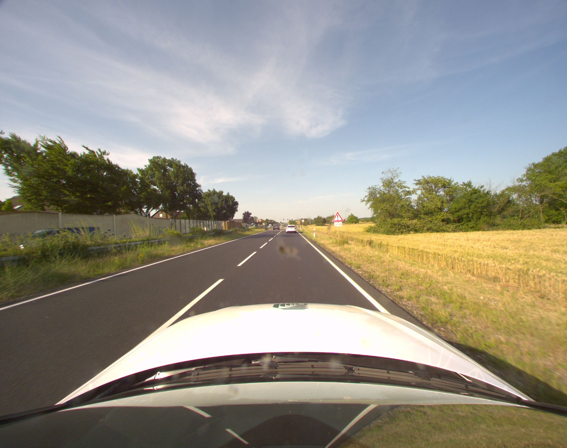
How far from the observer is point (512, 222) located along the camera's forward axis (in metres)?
26.3

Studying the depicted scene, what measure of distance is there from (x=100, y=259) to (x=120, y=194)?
22430 mm

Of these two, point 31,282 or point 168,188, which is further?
point 168,188

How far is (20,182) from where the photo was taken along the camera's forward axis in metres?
21.8

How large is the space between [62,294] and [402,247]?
14.5 metres

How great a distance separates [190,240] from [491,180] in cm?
3992

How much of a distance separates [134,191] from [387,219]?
121 ft

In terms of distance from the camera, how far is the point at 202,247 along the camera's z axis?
49.1ft

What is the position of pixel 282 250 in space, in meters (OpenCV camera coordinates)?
(-0.32, 1.59, 12.33)

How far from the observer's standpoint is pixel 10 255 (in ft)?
21.3

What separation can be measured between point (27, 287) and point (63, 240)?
11.1 feet

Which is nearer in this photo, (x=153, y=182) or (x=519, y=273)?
(x=519, y=273)

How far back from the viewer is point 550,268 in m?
6.47

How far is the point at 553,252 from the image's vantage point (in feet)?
31.5

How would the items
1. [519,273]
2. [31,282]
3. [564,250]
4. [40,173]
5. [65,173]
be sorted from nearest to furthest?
[31,282]
[519,273]
[564,250]
[40,173]
[65,173]

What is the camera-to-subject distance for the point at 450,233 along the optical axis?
2094 cm

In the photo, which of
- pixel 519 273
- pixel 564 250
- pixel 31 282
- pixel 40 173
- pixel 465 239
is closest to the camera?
pixel 31 282

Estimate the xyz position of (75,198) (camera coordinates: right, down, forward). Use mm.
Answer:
(-24272, -2784, 24295)

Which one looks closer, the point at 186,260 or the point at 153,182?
the point at 186,260

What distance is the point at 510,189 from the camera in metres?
34.2

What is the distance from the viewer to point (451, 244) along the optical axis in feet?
43.7

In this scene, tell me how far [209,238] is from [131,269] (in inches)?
492

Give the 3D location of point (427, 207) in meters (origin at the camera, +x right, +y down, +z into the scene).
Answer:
(19.90, -2.11, 30.15)
